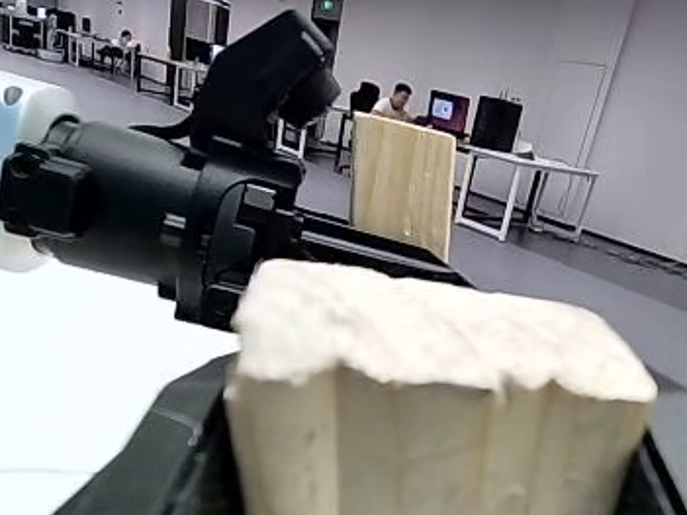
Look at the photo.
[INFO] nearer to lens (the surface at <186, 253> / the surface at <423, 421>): surface at <423, 421>
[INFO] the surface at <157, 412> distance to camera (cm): 7.0
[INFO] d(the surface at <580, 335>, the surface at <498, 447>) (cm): 1.9
